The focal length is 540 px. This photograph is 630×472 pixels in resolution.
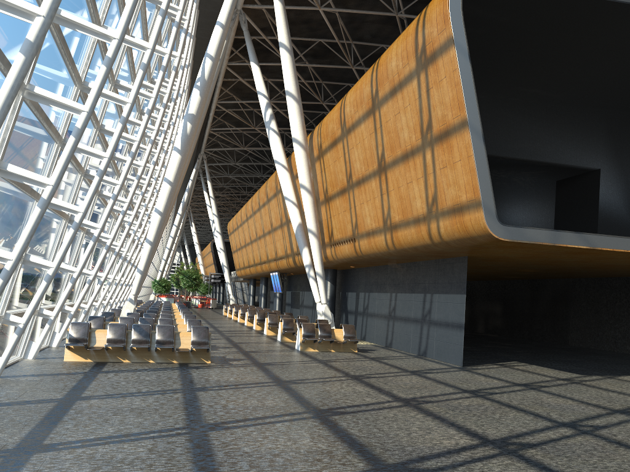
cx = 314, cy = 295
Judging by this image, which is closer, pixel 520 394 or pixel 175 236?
pixel 520 394

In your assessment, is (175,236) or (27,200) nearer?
(27,200)

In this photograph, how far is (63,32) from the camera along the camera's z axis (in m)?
8.28

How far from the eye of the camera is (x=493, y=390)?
10988 mm

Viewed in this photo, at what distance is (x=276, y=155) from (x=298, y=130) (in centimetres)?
370

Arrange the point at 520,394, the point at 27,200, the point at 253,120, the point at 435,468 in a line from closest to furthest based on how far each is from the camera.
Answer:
the point at 435,468 < the point at 27,200 < the point at 520,394 < the point at 253,120

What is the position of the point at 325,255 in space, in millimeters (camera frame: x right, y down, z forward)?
(408, -1587, 21782)

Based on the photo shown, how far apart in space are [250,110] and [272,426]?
43.1 meters

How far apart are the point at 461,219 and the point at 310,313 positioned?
770 inches

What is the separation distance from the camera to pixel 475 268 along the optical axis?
19602mm

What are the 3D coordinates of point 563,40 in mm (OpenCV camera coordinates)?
(6168, -6301, 13444)

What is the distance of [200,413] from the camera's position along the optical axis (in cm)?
767

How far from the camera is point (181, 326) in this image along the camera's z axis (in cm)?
1596

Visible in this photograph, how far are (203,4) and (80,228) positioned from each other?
14.3 meters

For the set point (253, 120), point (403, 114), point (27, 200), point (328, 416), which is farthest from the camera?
point (253, 120)

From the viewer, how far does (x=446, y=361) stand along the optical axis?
15.6 meters

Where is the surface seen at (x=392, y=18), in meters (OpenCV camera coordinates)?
(4.41, -15.79, 30.99)

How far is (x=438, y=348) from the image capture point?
53.0 feet

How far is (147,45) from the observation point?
33.7 ft

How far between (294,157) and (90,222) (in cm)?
1239

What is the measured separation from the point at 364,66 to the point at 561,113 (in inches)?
838

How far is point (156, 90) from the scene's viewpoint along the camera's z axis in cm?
1284

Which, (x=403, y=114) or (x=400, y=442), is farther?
(x=403, y=114)
